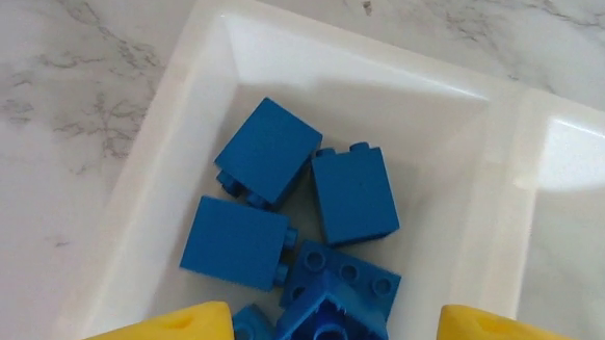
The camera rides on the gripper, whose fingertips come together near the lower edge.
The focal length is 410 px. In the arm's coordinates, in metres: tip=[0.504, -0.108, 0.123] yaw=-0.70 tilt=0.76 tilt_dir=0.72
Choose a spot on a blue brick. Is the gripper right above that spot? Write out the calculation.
Blue brick: at (236, 241)
Where the gripper would land: (313, 312)
Offset right in the picture: about -0.032 m
Offset up in the picture: about 0.027 m
Picture right, in the arm's axes = (cos(yaw), sin(yaw)) = (cos(-0.70), sin(-0.70)) = (0.765, -0.644)
Picture up, in the arm's axes = (-sin(yaw), cos(yaw)) = (0.644, 0.765)
Move = offset right * picture right + offset up * picture up = -0.032 * (0.765, -0.644) + 0.027 * (0.644, 0.765) = (-0.007, 0.041) m
New position = tip + move = (0.504, -0.108) + (-0.007, 0.041) = (0.497, -0.067) m
Length of the move = sqrt((-0.007)^2 + 0.041^2) = 0.042 m
Lined up (within 0.02 m)? 0.042 >= 0.02, so no
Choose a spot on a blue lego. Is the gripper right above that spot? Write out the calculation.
Blue lego: at (262, 162)
Where the gripper would land: (313, 312)
Offset right in the picture: about -0.023 m
Offset up in the picture: about 0.062 m
Picture right, in the arm's axes = (cos(yaw), sin(yaw)) = (cos(-0.70), sin(-0.70)) = (0.765, -0.644)
Picture up, in the arm's axes = (-sin(yaw), cos(yaw)) = (0.644, 0.765)
Move = offset right * picture right + offset up * picture up = -0.023 * (0.765, -0.644) + 0.062 * (0.644, 0.765) = (0.022, 0.062) m
New position = tip + move = (0.504, -0.108) + (0.022, 0.062) = (0.526, -0.046) m
Length of the move = sqrt(0.022^2 + 0.062^2) = 0.066 m
Lined up (within 0.02 m)? 0.066 >= 0.02, so no
